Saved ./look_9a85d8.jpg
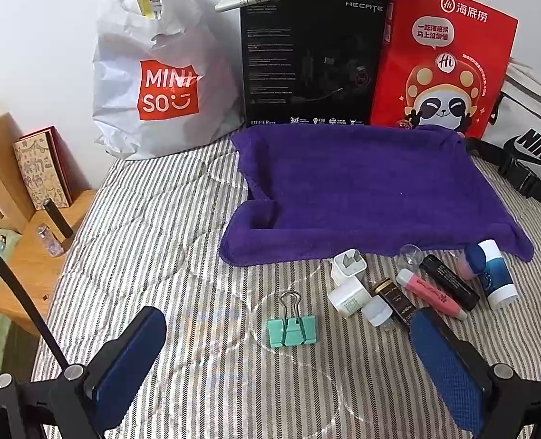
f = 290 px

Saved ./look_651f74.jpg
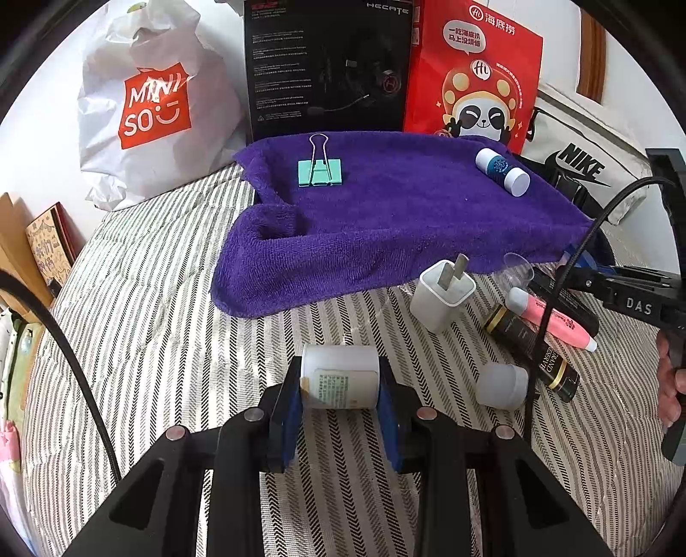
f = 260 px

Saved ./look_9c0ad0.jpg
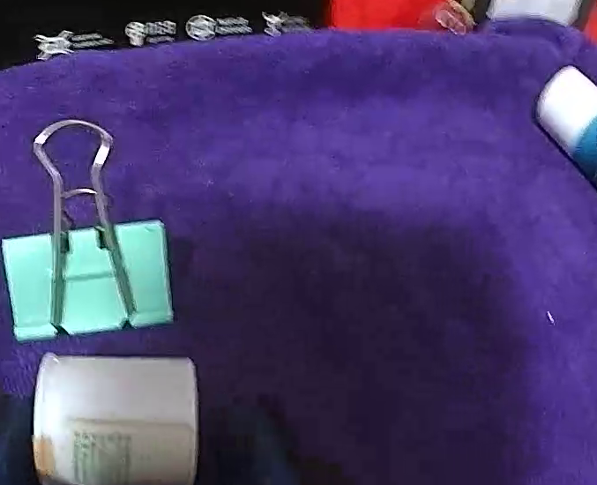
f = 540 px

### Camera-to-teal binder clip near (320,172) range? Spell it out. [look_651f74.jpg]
twenty-three centimetres

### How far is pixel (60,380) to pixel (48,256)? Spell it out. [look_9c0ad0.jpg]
four centimetres

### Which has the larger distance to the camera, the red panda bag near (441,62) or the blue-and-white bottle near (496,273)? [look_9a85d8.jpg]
the red panda bag

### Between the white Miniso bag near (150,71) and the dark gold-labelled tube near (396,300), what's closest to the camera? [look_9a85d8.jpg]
the dark gold-labelled tube

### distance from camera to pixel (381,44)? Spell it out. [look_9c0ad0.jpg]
twenty centimetres

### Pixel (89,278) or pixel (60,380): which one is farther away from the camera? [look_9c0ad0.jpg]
pixel (89,278)

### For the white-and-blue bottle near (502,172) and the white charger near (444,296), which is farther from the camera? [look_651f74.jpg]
the white-and-blue bottle

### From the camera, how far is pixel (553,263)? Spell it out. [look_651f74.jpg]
eighteen centimetres

